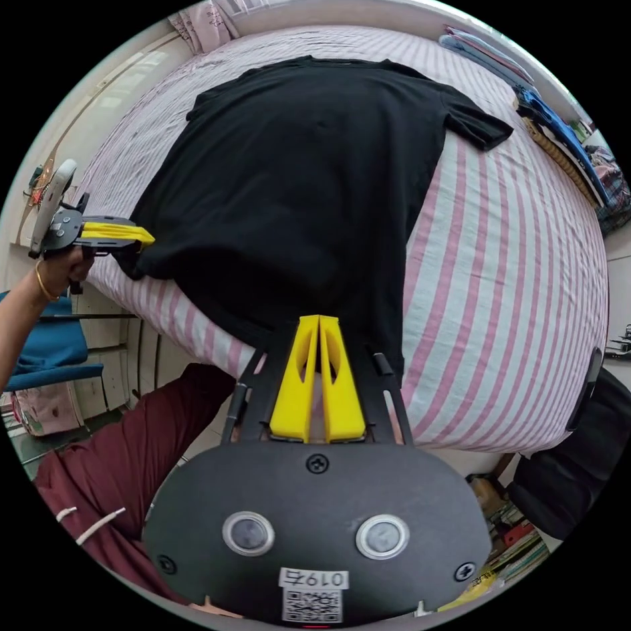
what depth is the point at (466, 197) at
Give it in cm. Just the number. 16.2
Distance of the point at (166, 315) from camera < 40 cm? yes
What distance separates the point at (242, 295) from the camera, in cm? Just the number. 18.8
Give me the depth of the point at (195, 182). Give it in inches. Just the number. 8.1
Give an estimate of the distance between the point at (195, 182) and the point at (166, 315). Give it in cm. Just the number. 20.1
